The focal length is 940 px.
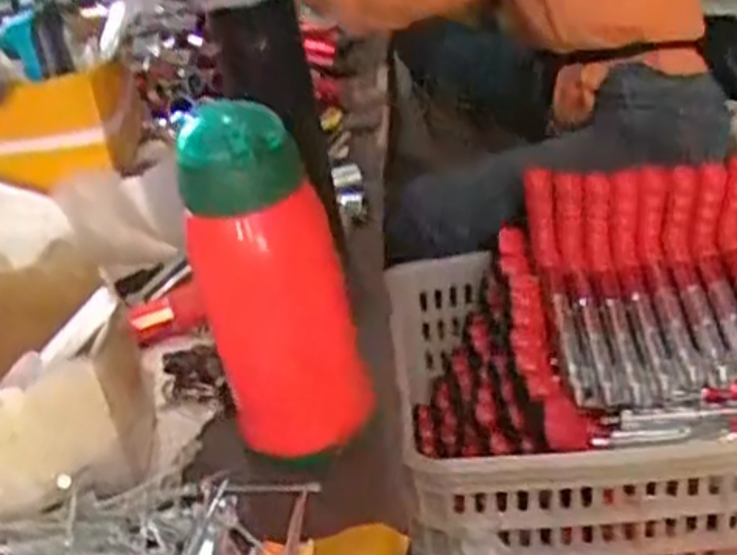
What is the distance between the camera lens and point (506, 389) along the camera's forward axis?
1112 mm

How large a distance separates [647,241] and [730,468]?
0.41 metres

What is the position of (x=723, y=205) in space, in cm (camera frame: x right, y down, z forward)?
(47.9, -9.6, 125.1)

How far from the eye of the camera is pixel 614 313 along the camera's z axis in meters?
1.13

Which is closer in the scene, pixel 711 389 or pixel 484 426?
pixel 711 389

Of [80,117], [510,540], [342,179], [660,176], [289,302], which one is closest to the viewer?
[289,302]

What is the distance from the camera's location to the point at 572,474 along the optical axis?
906 mm

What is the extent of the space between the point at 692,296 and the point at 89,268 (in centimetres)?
70.7

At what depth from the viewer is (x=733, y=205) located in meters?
1.26

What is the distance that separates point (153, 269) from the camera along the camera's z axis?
774mm

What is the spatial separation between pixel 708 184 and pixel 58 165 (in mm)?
839

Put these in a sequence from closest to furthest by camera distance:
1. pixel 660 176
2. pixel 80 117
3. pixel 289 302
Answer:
pixel 289 302
pixel 80 117
pixel 660 176

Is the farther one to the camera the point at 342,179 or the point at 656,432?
the point at 656,432

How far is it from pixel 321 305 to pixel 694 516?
1.971 ft

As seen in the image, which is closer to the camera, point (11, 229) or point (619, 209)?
point (11, 229)

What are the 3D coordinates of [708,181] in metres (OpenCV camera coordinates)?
(0.447, -0.127, 1.220)

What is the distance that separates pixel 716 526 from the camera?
0.95 metres

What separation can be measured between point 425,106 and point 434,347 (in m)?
0.86

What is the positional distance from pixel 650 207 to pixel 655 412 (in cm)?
31.2

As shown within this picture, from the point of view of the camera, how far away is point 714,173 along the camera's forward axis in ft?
3.95

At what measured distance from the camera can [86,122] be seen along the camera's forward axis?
73.4 cm

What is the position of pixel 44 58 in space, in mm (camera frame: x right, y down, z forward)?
(-264, -178, 765)

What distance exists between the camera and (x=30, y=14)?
2.436 feet
